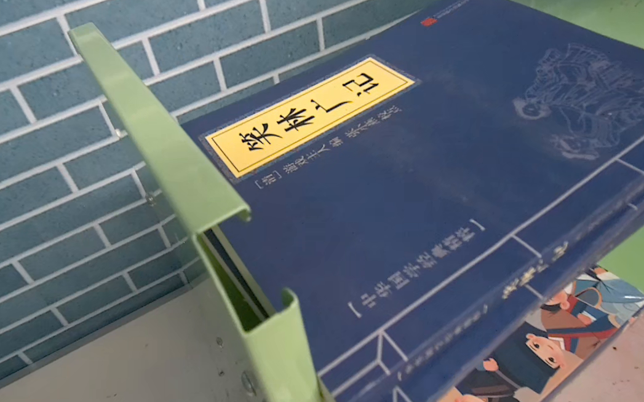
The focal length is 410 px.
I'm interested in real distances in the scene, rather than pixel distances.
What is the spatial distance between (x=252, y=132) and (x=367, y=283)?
8.4cm

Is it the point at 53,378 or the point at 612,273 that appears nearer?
the point at 612,273

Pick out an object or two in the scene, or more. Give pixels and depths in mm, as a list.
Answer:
- cartoon-faced book (545, 350): 278 mm

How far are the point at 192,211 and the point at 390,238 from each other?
0.242ft

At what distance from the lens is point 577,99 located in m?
0.174

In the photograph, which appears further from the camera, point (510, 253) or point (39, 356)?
point (39, 356)

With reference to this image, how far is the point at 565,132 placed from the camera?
162 mm

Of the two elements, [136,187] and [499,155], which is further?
[136,187]

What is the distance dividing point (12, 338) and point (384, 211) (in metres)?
0.520

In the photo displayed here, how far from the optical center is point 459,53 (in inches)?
7.90

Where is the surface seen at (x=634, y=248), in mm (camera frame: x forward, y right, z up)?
(360, 241, -34)

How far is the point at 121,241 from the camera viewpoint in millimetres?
468

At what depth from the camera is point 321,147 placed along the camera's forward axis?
6.61 inches

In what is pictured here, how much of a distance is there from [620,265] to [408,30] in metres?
0.259

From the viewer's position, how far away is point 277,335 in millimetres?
84

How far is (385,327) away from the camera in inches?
4.64

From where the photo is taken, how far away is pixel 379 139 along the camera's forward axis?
16.9cm

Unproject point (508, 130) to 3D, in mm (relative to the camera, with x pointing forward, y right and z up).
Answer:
(166, 69, 25)
